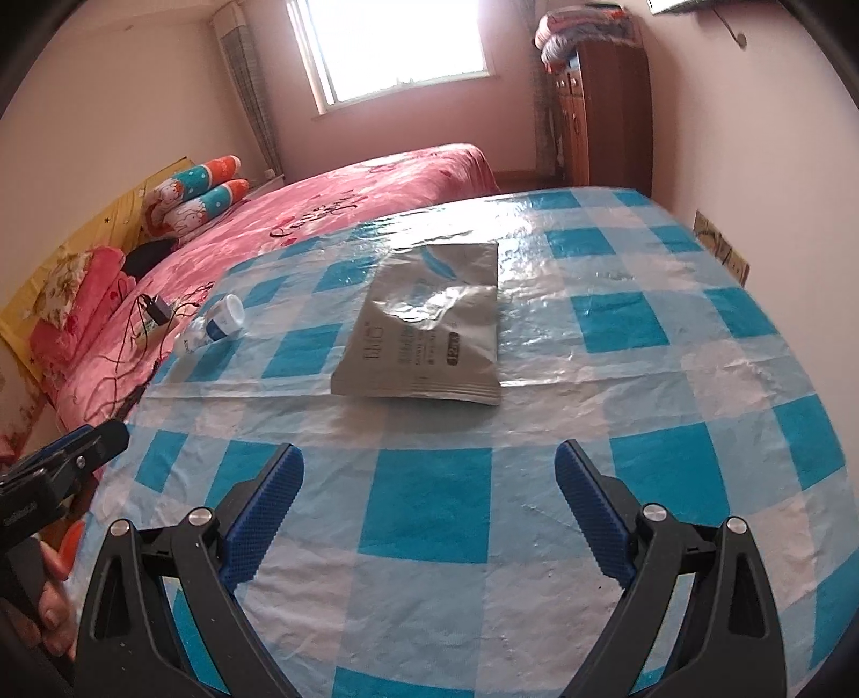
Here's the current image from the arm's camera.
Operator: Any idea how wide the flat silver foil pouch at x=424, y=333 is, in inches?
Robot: about 3.4 in
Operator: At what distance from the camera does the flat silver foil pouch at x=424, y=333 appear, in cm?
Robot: about 18.2 cm
